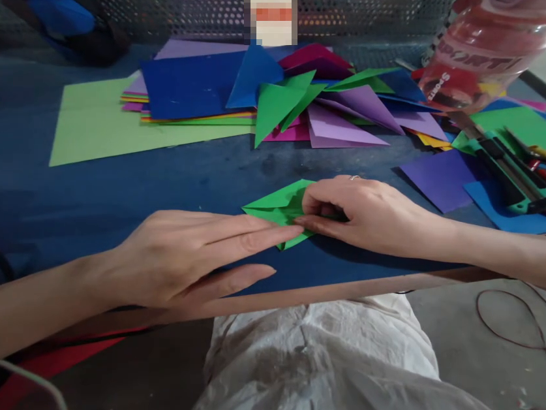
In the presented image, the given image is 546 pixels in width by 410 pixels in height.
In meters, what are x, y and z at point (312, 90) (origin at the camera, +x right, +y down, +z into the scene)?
(0.050, -0.188, 0.251)

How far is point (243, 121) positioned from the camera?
11.31 inches

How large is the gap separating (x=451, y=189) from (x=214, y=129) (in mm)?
307

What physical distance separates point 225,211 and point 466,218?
0.25 meters

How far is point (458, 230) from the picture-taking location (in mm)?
127

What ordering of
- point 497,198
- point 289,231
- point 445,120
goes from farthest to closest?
point 445,120
point 497,198
point 289,231

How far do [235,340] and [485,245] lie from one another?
0.45m

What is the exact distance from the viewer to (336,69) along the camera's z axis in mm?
274

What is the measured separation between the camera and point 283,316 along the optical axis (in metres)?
0.36

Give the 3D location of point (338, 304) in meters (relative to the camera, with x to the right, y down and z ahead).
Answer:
(0.127, 0.253, 0.376)

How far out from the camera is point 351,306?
1.209 feet

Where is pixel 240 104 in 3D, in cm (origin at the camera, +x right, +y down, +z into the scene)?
(-4.1, -17.6, 28.4)

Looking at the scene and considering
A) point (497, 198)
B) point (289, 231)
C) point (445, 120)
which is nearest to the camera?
point (289, 231)

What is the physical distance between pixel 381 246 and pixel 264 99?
278 mm

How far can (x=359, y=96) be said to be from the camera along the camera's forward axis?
9.14 inches

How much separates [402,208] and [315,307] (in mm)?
335

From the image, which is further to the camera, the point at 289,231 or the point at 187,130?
the point at 187,130

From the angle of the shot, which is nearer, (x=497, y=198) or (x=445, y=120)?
(x=497, y=198)

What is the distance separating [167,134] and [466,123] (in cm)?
38.1

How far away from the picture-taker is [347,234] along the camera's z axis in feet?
0.53

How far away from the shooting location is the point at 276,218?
0.693 feet

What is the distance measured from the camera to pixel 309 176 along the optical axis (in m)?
0.23

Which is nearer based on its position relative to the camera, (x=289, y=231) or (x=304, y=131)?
(x=289, y=231)
